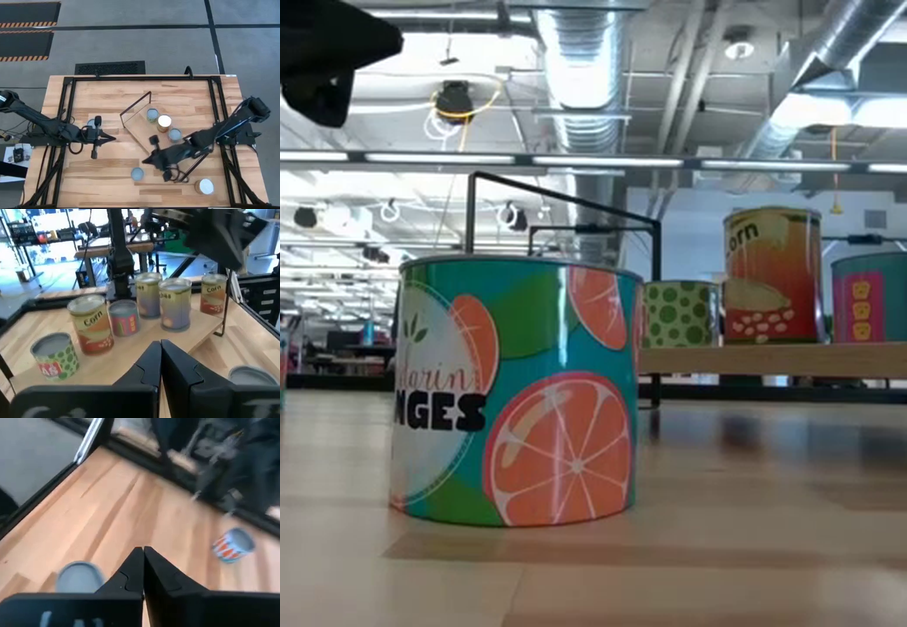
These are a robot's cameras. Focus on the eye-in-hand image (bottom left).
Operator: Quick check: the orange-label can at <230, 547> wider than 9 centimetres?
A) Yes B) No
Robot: B
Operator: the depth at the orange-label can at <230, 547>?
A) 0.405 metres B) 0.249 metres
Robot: A
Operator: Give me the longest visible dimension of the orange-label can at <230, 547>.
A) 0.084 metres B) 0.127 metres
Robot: A
